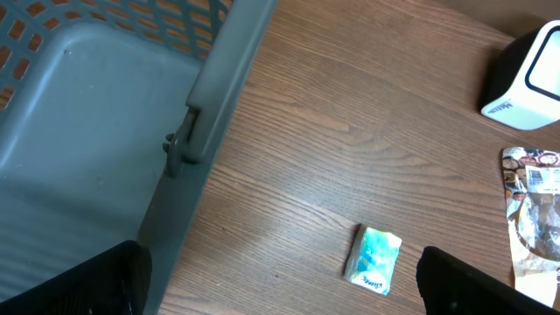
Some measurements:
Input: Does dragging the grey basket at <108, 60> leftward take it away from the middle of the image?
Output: Yes
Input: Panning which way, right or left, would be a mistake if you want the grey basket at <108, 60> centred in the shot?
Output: Right
